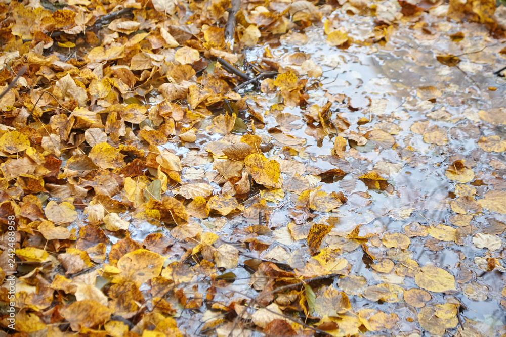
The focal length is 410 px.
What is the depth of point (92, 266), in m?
0.61
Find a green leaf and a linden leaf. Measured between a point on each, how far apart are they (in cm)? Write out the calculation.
Green leaf: pixel (310, 298), depth ~ 58.7 cm
Linden leaf: pixel (85, 314), depth ~ 53.1 cm
Gap in the image plane ~ 29.9 cm
Depth gap = 58.7 - 53.1 = 5.6 cm
Total distance = sqrt(gap in the image plane**2 + depth gap**2) = sqrt(29.9**2 + 5.6**2) = 30.4 cm
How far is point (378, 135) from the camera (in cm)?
86.5
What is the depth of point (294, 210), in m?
0.71
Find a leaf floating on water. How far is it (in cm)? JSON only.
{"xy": [434, 279], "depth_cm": 62.6}
